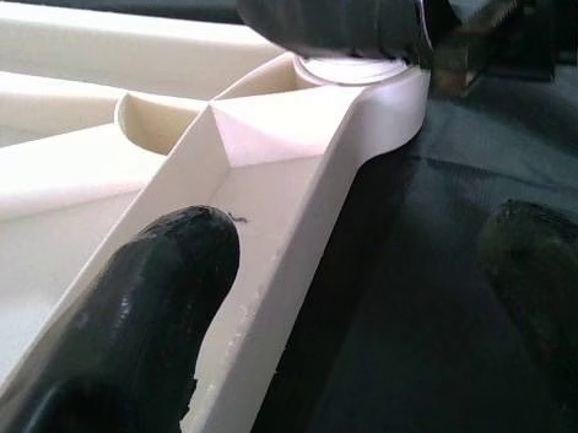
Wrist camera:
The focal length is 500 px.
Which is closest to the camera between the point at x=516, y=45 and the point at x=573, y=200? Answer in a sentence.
The point at x=516, y=45 sits closer.
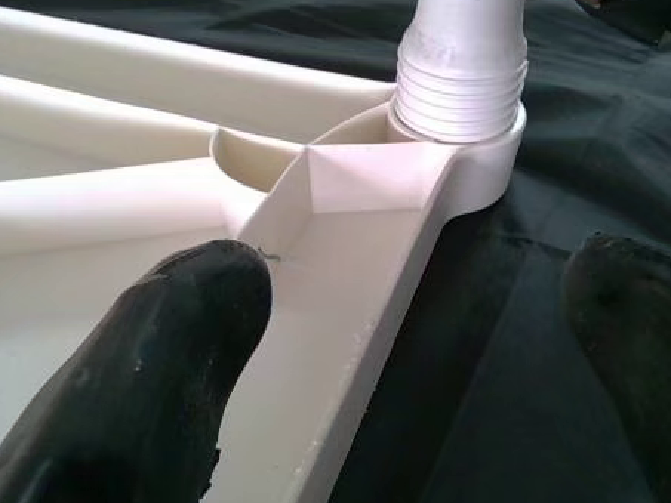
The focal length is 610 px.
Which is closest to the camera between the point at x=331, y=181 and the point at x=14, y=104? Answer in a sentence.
The point at x=331, y=181 sits closer.
